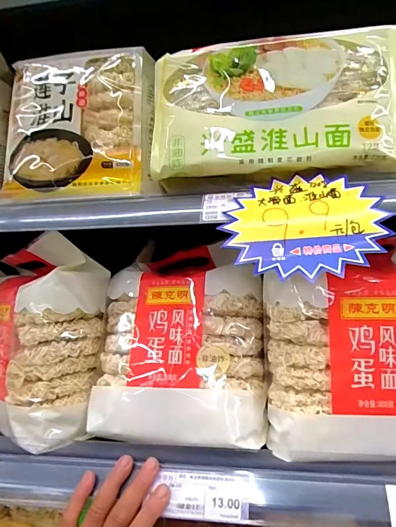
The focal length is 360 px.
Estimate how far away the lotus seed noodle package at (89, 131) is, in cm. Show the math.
Opposite edges: (8, 122), (153, 122)
Real size ≈ 17.0 cm
Size in pixels = 153 - 8 = 145 px
Depth = focal length × real size / size in pixels = 360 × 17.0 / 145 = 42.2 cm
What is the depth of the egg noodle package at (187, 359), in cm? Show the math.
Opposite edges: (200, 246), (200, 446)
Real size ≈ 22.4 cm
Size in pixels = 446 - 246 = 200 px
Depth = focal length × real size / size in pixels = 360 × 22.4 / 200 = 40.3 cm
